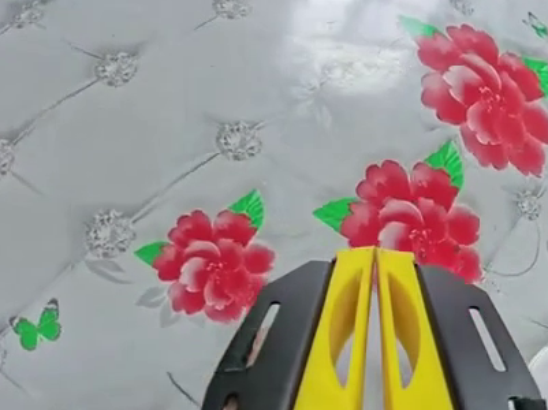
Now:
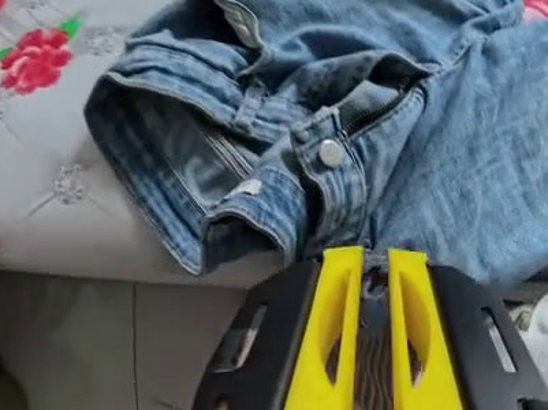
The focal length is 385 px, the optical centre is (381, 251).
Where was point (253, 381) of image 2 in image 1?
on the gripper
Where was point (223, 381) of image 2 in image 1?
on the gripper
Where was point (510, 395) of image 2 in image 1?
on the gripper
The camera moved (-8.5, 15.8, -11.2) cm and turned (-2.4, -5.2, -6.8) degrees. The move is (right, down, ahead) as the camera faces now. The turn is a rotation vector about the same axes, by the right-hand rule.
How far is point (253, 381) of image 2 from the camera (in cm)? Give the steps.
Match in image 1: it moves with the camera, so can't triangulate
Depth: about 7.7 cm
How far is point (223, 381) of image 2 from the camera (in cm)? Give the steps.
Match in image 1: it moves with the camera, so can't triangulate
Depth: about 7.6 cm
